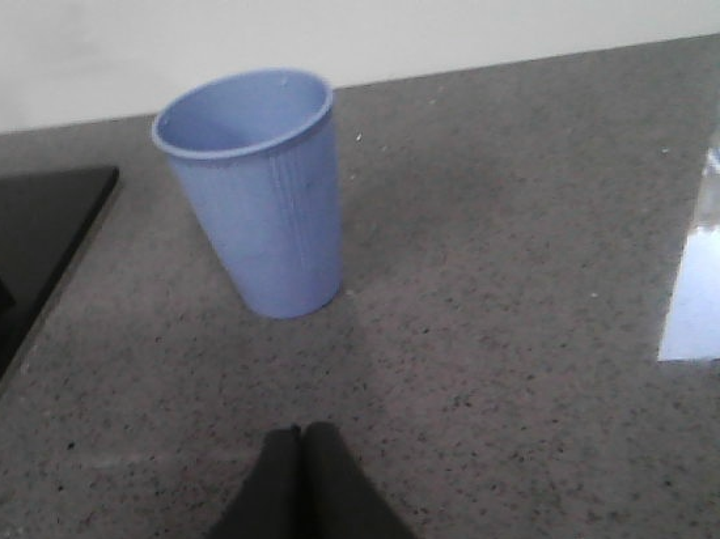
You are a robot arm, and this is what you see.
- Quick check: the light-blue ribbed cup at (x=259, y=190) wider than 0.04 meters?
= Yes
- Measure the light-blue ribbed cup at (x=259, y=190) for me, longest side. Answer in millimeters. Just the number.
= 120
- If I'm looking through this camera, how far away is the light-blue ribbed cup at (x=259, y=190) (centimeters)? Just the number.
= 27.3
